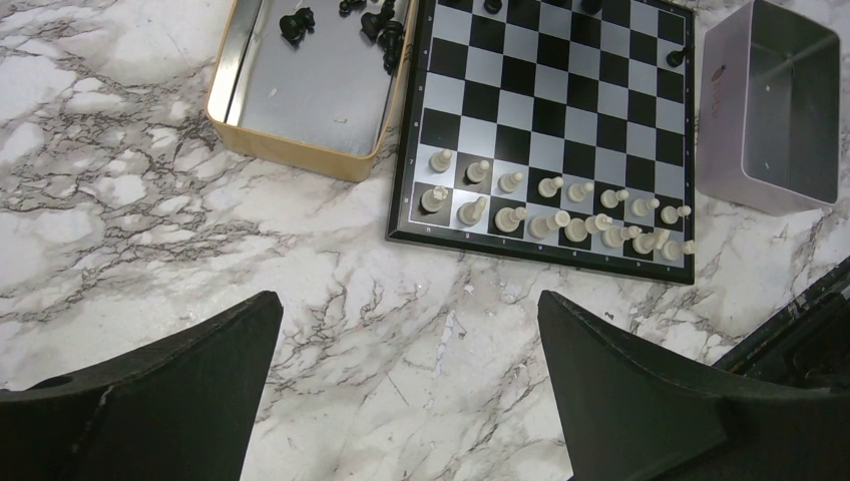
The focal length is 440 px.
Give the horizontal offset in the image from the fingertips to the board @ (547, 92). I need it in inches. A rough figure will do. Digits only. Count right as positive. -> +4
the depth at the board in inches? A rough figure will do. Digits only. -> 15
